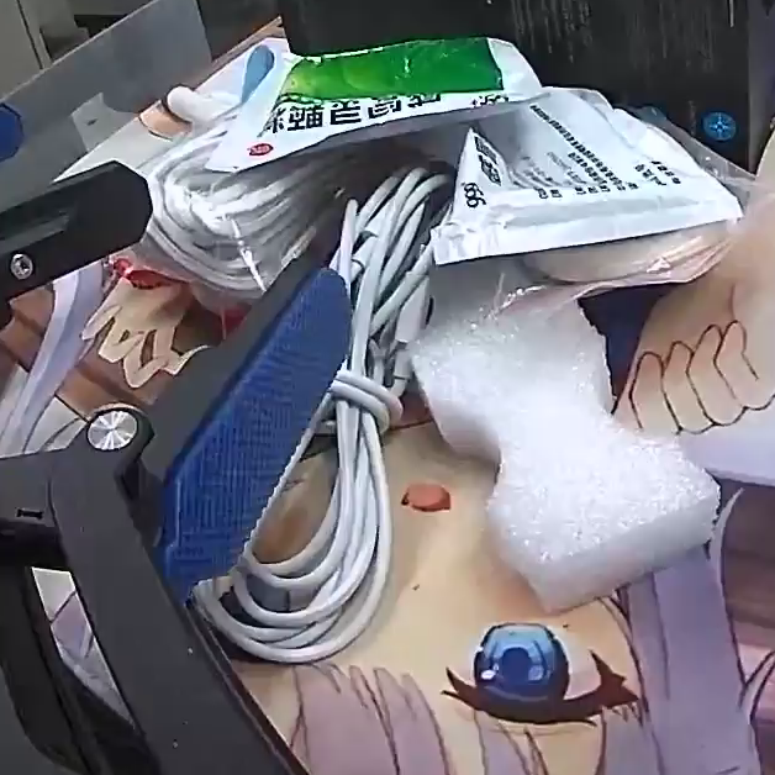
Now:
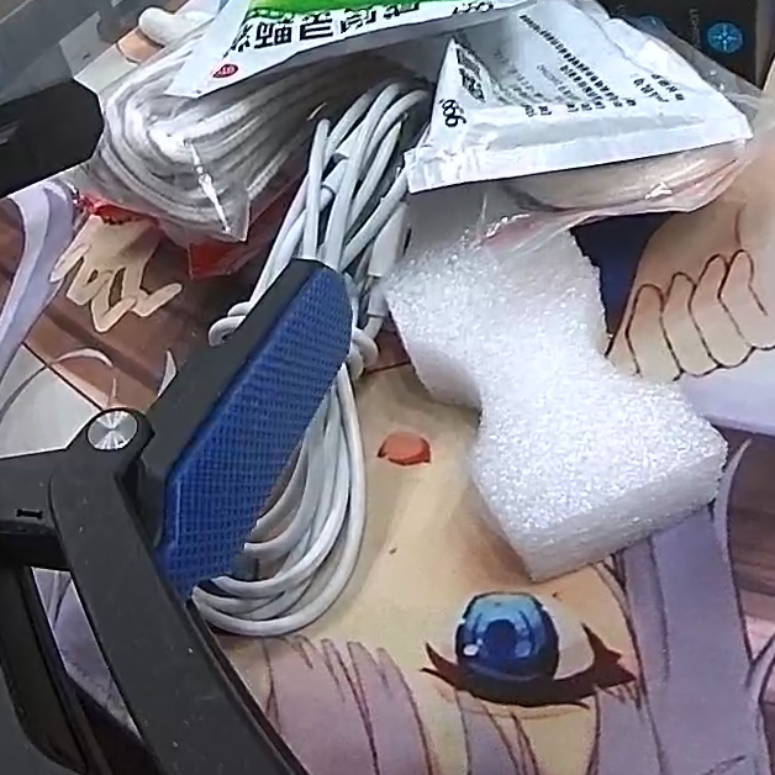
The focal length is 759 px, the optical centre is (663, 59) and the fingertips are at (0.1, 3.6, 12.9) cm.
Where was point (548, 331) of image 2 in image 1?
[560, 391]
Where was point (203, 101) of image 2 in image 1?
[239, 179]
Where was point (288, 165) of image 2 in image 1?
[319, 239]
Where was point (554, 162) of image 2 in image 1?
[565, 239]
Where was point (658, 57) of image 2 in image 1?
[657, 145]
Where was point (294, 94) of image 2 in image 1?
[325, 174]
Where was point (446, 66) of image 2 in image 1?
[465, 152]
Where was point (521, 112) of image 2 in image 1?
[534, 195]
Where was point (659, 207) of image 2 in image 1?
[659, 280]
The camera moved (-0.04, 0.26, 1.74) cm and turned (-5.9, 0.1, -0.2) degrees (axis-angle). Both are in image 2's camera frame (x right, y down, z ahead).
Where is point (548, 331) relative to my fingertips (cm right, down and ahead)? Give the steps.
Same point in image 1: (560, 391)
Lens distortion: too large to triangulate
Depth ≈ 12.6 cm
Right of the camera ≈ -2.0 cm
Down from the camera ≈ 4.8 cm
From the fingertips = (right, down, depth) - fingertips = (-2.0, 4.8, 12.6) - (0.1, 3.6, 12.9) = (-2.1, 1.2, -0.3) cm
Is that point where the fingertips would close? maybe
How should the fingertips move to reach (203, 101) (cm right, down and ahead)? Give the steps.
Same point in image 1: (239, 179)
Lens distortion: too large to triangulate
Depth ≈ 14.2 cm
Right of the camera ≈ -10.0 cm
Down from the camera ≈ 0.9 cm
From the fingertips = (right, down, depth) - fingertips = (-10.0, 0.9, 14.2) - (0.1, 3.6, 12.9) = (-10.1, -2.7, 1.3) cm
Is that point where the fingertips would close? no
